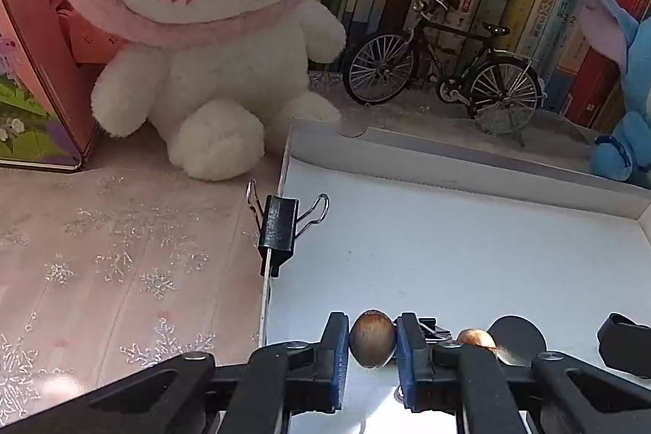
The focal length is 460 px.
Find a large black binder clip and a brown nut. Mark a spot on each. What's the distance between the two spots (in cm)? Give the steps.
Large black binder clip: at (279, 225), depth ≈ 20.2 cm
Brown nut: at (372, 339), depth ≈ 14.6 cm
Gap across the image ≈ 5.5 cm
Depth gap = 20.2 - 14.6 = 5.6 cm
Straight-line distance = √(gap across the image² + depth gap²) = √(5.5² + 5.6²) = 7.8 cm
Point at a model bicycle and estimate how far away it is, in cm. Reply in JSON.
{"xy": [442, 68], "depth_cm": 38.4}
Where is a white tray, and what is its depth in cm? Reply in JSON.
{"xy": [501, 256], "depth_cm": 27.7}
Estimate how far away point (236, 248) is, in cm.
23.2
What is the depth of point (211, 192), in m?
0.255
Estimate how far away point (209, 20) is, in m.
0.200
